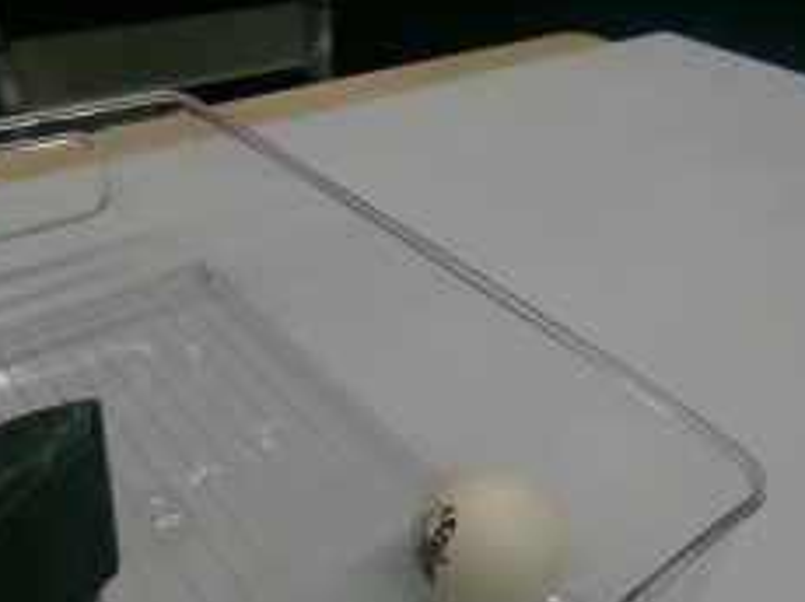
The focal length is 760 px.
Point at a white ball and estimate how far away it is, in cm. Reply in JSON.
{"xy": [484, 526], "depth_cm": 18.3}
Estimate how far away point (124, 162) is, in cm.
29.9
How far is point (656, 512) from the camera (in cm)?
18.0
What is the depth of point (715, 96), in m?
0.57
